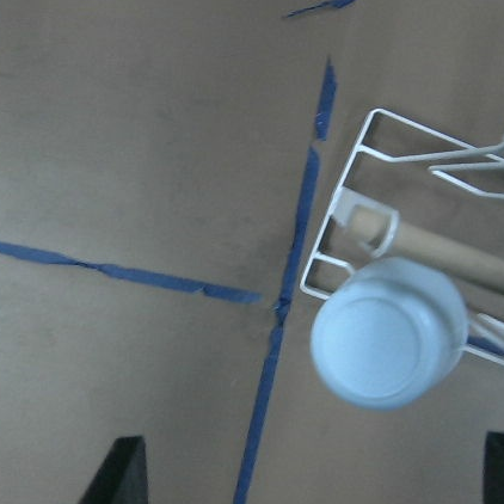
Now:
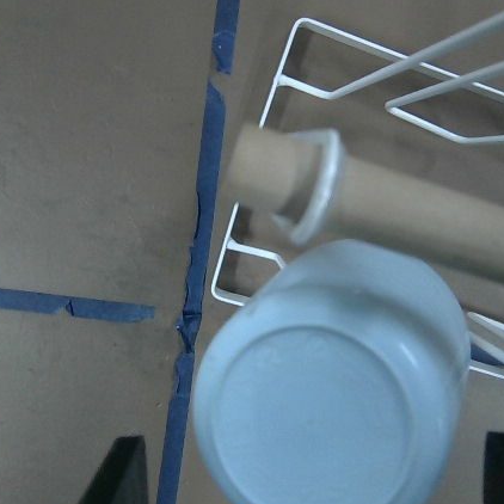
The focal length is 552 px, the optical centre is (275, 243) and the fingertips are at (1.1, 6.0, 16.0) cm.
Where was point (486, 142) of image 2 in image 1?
[498, 197]
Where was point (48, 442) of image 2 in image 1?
[180, 380]
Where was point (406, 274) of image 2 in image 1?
[429, 277]
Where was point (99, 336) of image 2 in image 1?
[222, 310]
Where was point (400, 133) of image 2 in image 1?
[439, 186]
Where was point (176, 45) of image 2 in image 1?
[291, 121]
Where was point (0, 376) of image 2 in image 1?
[155, 332]
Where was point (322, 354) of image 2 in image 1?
[381, 312]
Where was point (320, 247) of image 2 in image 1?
[383, 260]
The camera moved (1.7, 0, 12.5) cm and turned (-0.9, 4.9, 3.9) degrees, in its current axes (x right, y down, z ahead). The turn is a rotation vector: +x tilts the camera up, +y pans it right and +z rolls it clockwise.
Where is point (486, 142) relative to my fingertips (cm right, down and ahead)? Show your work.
Same point in image 1: (498, 197)
Lens distortion: small
With the camera's turn undone = (498, 197) rotated by (0.9, -4.9, -3.9) degrees = (441, 177)
Shift in x = 441 - 486 = -45 px
Pixels from centre = 441 - 275 = 166 px
Depth = (focal length × move right - pixels from centre × move ahead) / shift = (552 × 1.7 - 166 × 12.5) / (-45) = (938.4 - 2075) / (-45) = -1136.6 / (-45) = 25.3 cm
Right of the camera = (x - centre x) × depth / focal length = (486 - 275) × 25.3 / 552 = 9.7 cm
Down from the camera = (y - centre y) × depth / focal length = (142 - 243) × 25.3 / 552 = -4.6 cm
Offset = (right, down, depth) - fingertips = (9.7, -4.6, 25.3) - (1.1, 6.0, 16.0) = (8.6, -10.6, 9.3) cm
Between the fingers? no
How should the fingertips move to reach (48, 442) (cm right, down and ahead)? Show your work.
Same point in image 1: (180, 380)
Lens distortion: small
With the camera's turn undone = (180, 380) rotated by (0.9, -4.9, -3.9) degrees = (141, 381)
Shift in x = 141 - 48 = 93 px
Pixels from centre = 141 - 275 = -134 px
Depth = (focal length × move right - pixels from centre × move ahead) / shift = (552 × 1.7 - (-134) × 12.5) / 93 = (938.4 - (-1675)) / 93 = 2613.4 / 93 = 28.1 cm
Right of the camera = (x - centre x) × depth / focal length = (48 - 275) × 28.1 / 552 = -11.6 cm
Down from the camera = (y - centre y) × depth / focal length = (442 - 243) × 28.1 / 552 = 10.1 cm
Offset = (right, down, depth) - fingertips = (-11.6, 10.1, 28.1) - (1.1, 6.0, 16.0) = (-12.7, 4.1, 12.1) cm
Between the fingers? no
